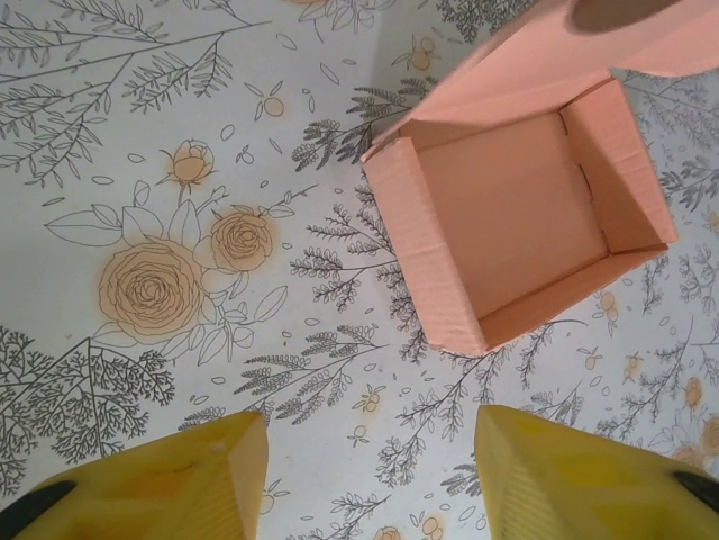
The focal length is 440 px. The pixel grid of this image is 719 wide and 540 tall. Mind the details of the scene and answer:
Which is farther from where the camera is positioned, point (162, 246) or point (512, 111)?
point (512, 111)

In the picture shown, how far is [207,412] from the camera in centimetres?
18.3

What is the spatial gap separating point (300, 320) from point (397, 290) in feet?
0.171

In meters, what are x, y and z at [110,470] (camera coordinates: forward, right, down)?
(0.067, -0.039, 0.031)

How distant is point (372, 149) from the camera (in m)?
0.207

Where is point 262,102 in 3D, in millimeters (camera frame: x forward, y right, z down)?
(202, -47, -78)

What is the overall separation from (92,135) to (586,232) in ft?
0.892

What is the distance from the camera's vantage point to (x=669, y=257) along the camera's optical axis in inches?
12.30

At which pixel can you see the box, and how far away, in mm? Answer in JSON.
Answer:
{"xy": [516, 226], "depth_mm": 254}

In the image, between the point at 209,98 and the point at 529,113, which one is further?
the point at 529,113

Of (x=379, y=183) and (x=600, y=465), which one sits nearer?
(x=600, y=465)

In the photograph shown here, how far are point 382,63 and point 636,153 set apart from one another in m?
0.151

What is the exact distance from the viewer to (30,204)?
164 mm

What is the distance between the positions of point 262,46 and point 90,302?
5.35 inches

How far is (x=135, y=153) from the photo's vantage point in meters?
0.180

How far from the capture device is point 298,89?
210 millimetres

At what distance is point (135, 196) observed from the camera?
0.178 meters

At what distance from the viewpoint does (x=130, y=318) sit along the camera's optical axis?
17.5 cm
